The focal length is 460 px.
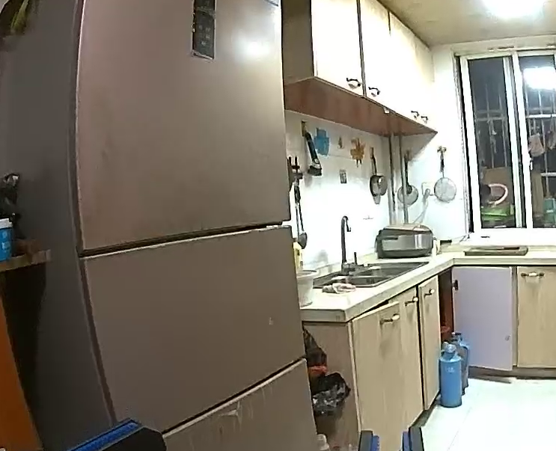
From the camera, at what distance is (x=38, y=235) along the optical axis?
34.09 inches

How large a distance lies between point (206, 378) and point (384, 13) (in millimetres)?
2214

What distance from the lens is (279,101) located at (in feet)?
3.690

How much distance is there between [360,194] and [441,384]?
125.1 cm

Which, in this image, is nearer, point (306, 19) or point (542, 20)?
point (306, 19)

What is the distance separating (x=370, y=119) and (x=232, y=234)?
1857 mm

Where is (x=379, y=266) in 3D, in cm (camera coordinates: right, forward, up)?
(56.0, 249.8, -22.5)

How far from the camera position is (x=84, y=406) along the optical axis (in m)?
0.802

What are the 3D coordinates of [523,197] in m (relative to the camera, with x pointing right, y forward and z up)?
(1.684, 2.909, 0.255)

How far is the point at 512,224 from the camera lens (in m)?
2.955

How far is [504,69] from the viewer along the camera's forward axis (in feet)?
9.523

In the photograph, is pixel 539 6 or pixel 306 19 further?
pixel 539 6

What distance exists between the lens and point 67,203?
2.469 feet

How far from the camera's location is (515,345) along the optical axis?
245.5 cm

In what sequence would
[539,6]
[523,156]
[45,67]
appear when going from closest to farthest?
[45,67] < [539,6] < [523,156]

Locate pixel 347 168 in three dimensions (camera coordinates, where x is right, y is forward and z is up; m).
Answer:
(0.405, 2.747, 0.345)

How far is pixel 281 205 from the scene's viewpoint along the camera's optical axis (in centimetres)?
111.9

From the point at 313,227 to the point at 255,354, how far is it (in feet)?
4.696

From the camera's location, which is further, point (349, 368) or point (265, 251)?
point (349, 368)

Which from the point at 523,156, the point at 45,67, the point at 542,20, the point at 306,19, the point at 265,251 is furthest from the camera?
the point at 523,156

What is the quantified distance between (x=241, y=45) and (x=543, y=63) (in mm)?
2679

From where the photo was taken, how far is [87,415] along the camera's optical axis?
0.795 m

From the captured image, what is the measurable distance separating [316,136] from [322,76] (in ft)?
2.383
